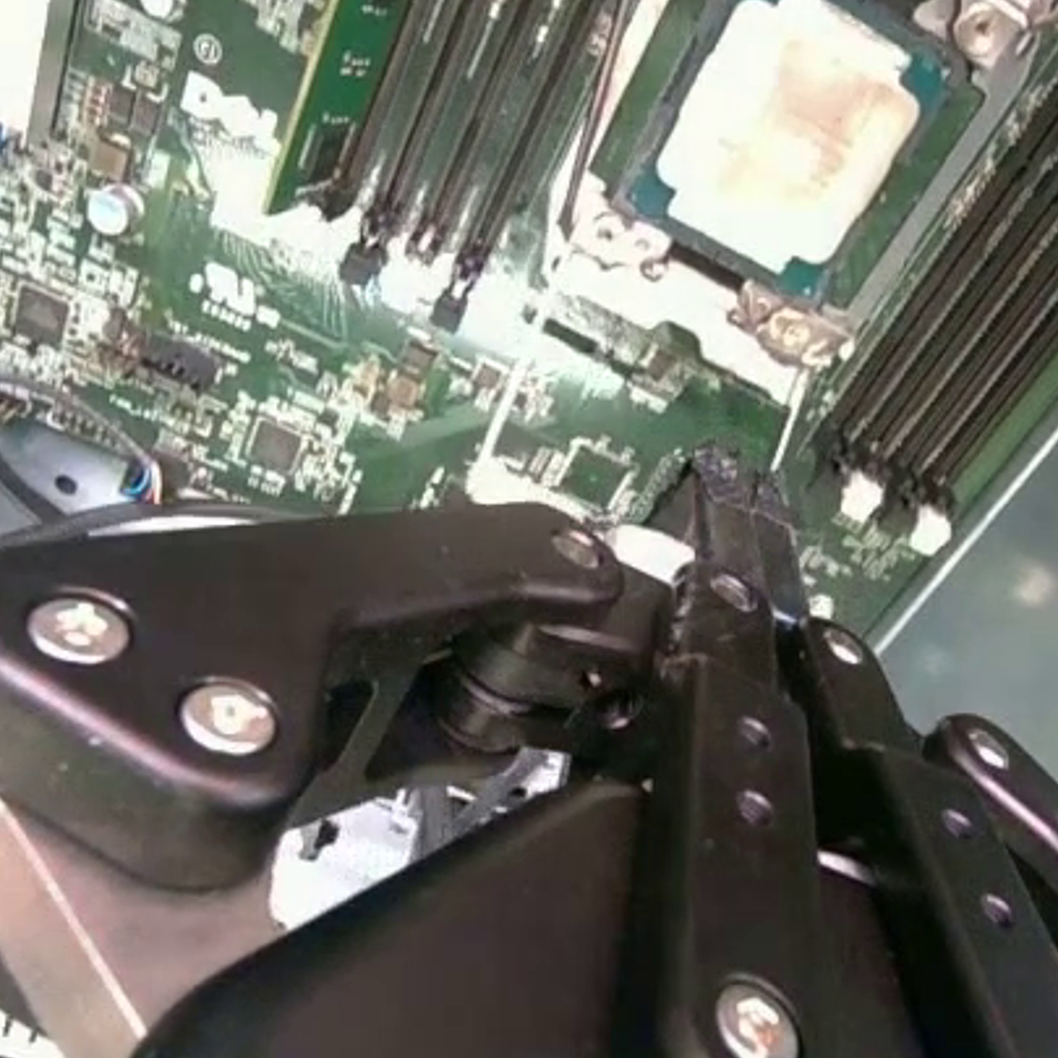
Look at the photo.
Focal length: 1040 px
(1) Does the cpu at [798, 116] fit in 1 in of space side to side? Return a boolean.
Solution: false
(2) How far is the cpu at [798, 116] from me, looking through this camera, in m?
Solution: 0.206 m
